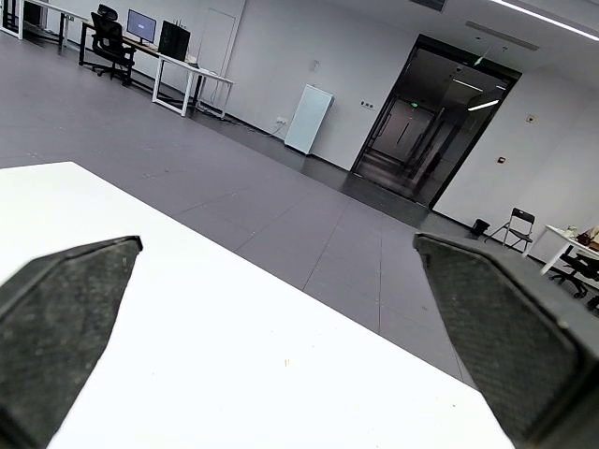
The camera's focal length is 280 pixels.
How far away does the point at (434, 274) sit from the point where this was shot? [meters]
Approx. 0.086 meters
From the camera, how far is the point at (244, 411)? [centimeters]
Approx. 25.1 centimeters
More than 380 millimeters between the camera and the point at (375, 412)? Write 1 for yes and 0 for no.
0
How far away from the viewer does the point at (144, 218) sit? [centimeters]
Approx. 43.8 centimeters
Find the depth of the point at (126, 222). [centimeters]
Approx. 41.7 centimeters
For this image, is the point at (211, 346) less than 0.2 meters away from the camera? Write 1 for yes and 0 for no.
0
